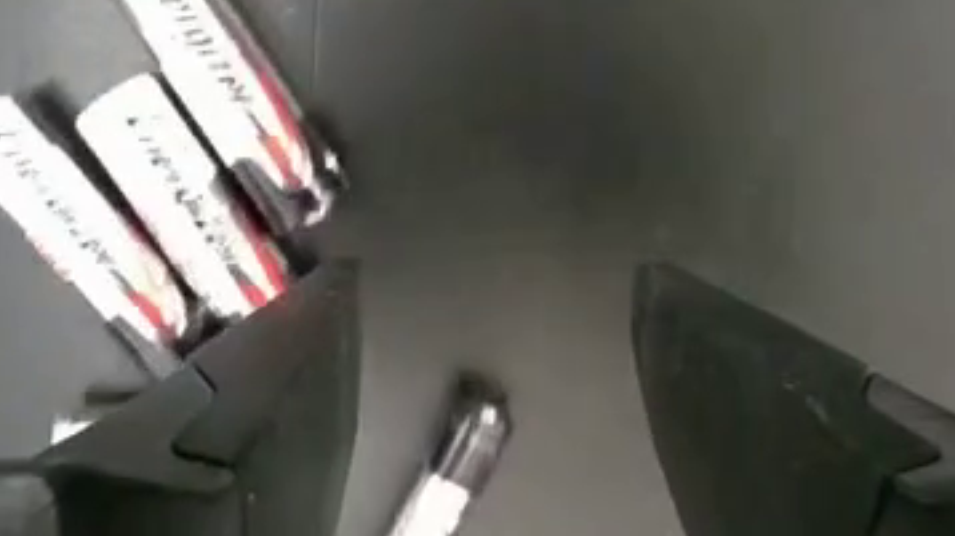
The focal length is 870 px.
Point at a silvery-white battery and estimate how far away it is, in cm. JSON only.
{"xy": [164, 172], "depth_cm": 12.6}
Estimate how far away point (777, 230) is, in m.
0.137
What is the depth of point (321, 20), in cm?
13.3
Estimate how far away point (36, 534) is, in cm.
3.4
